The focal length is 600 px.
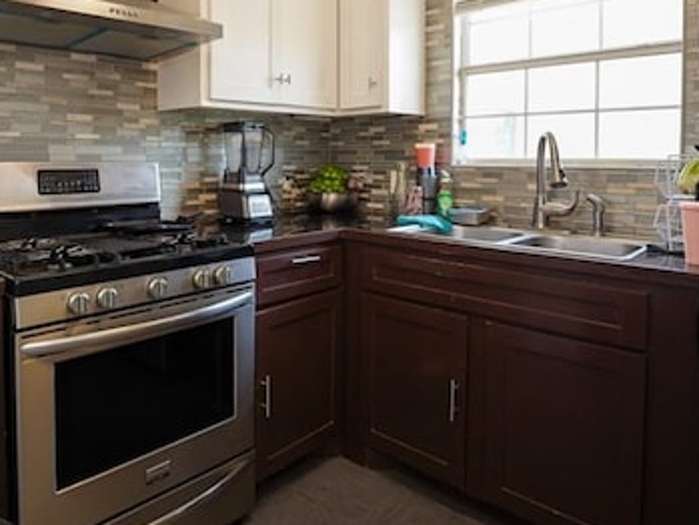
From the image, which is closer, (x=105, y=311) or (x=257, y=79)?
(x=105, y=311)

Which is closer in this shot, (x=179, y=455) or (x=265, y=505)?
(x=179, y=455)

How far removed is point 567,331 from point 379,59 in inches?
55.0

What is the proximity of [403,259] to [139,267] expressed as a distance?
97 centimetres

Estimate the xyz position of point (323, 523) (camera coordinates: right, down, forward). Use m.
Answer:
(-0.10, 0.88, 2.10)

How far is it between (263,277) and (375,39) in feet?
4.04

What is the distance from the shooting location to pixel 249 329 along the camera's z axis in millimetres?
1993

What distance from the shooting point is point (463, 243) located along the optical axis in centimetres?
204

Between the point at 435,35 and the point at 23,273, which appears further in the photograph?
the point at 435,35

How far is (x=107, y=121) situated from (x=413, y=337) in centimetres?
142

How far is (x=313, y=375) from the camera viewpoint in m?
2.33

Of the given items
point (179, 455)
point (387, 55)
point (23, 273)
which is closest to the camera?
point (23, 273)

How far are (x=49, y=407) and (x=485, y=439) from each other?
137cm

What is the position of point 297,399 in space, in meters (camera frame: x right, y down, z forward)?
(-0.20, 0.51, 2.27)

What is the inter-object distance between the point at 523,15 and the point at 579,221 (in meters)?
0.91

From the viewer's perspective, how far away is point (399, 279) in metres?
2.23

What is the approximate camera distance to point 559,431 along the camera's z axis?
195 cm

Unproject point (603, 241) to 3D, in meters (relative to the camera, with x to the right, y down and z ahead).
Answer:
(0.89, -0.08, 2.28)

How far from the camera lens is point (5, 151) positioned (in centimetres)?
193

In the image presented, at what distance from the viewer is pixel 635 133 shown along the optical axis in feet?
7.82

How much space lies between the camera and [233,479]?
199 cm

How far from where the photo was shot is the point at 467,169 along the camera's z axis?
274 centimetres

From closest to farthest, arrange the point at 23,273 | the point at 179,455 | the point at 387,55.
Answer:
the point at 23,273 → the point at 179,455 → the point at 387,55
